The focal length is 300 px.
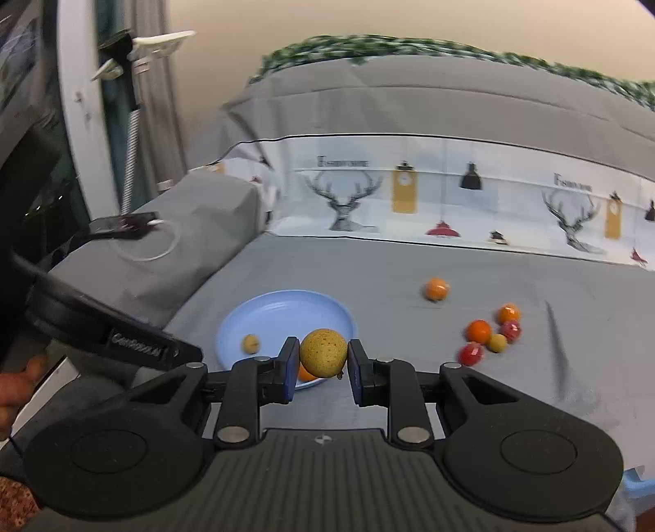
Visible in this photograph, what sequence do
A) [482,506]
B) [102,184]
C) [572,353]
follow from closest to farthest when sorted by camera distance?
[482,506], [572,353], [102,184]

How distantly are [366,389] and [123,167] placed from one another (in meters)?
1.10

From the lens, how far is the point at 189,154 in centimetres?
82.4

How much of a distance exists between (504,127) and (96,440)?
0.82 metres

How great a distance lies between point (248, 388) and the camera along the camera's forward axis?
7.8 centimetres

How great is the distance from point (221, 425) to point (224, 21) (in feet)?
3.96

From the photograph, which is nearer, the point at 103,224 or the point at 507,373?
the point at 507,373

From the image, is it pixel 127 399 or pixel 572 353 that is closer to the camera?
pixel 127 399

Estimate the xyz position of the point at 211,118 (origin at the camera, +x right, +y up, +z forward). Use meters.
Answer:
(-0.337, 0.465, 0.782)

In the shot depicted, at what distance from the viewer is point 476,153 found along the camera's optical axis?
630mm

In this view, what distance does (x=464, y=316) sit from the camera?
1.490ft

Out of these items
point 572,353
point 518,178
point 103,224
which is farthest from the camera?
point 518,178

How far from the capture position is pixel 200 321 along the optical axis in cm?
46.9

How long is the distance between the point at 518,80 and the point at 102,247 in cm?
95.2

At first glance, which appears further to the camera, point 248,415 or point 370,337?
point 370,337

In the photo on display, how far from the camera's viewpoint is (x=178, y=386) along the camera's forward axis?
0.08 metres

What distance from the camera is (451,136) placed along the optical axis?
0.63 meters

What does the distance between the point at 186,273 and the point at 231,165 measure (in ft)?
1.23

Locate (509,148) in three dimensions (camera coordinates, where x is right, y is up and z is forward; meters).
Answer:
(0.447, 0.305, 0.597)

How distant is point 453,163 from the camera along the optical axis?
0.66m

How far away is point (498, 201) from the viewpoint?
650 mm

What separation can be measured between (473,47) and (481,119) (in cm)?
26.8

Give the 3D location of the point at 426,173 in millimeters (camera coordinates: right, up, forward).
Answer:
(246, 244, 686)
